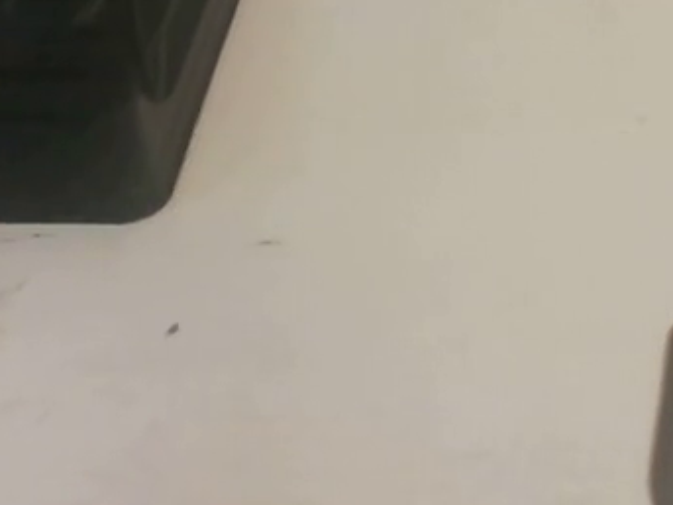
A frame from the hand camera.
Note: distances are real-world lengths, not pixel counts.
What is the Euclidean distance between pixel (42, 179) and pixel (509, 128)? Best guess: 16.8 cm.
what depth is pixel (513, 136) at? Somewhere near 42.9 cm.
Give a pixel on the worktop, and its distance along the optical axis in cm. (501, 87), 45.5 cm
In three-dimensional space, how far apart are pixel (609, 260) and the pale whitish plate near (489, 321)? This photo doesn't show any pale whitish plate.
